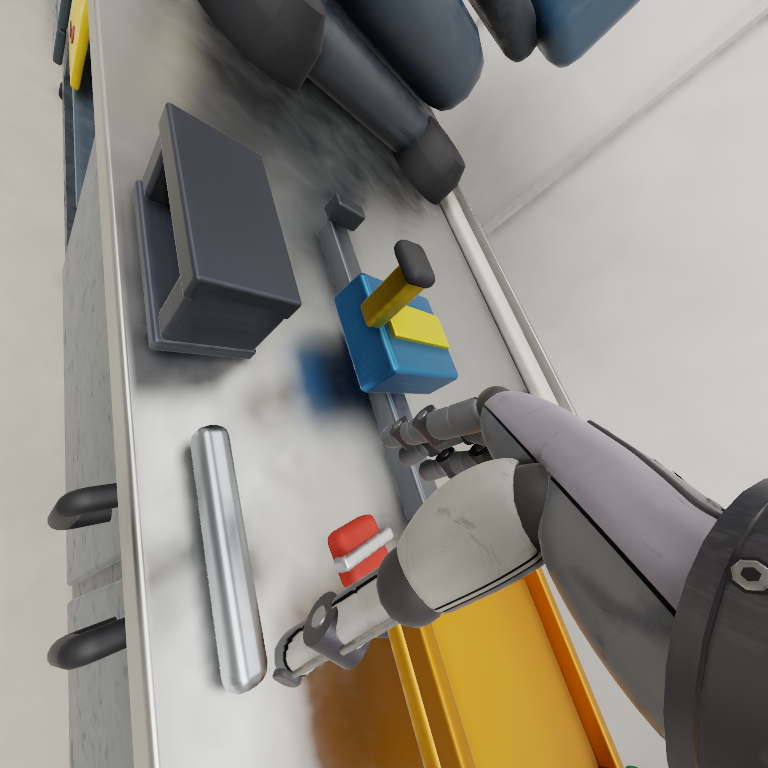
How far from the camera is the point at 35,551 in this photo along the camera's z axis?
76.0 cm

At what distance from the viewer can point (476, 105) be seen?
5.659 feet

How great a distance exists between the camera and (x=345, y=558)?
0.559ft

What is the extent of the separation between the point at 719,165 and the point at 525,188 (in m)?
0.64

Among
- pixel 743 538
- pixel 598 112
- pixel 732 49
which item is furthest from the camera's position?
pixel 598 112

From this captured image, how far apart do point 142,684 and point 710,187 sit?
68.19 inches

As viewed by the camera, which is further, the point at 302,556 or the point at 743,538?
the point at 302,556

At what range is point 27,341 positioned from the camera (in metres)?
0.91

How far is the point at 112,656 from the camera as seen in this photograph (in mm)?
445

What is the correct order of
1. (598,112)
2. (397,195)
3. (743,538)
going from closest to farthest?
(743,538) < (397,195) < (598,112)

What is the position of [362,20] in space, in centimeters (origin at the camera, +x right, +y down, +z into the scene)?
(-3.8, -63.7, 60.9)

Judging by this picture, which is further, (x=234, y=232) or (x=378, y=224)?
(x=378, y=224)

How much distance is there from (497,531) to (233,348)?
0.760 ft

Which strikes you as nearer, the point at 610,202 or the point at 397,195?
the point at 397,195

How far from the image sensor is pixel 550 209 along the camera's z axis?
1.47 metres

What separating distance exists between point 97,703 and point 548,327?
1615mm

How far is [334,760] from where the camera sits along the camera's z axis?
197mm

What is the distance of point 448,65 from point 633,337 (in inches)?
42.31

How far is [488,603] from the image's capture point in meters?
0.26

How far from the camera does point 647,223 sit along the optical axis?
4.109ft

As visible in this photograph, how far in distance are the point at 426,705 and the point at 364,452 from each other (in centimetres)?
17.9

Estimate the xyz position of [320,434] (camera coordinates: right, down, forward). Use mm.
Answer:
(-54, 43, 294)

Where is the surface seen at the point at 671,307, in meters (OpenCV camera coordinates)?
(0.992, -0.264, 1.199)
